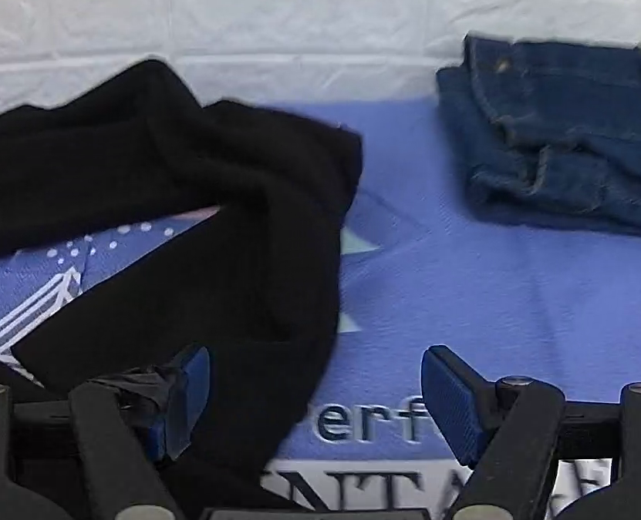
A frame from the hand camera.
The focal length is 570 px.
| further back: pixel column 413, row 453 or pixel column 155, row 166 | pixel column 155, row 166 |
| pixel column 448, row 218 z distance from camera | 29 centimeters |
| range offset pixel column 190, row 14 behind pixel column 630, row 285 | 16 centimeters |
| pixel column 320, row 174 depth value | 26 centimeters |
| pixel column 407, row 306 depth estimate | 24 centimeters |
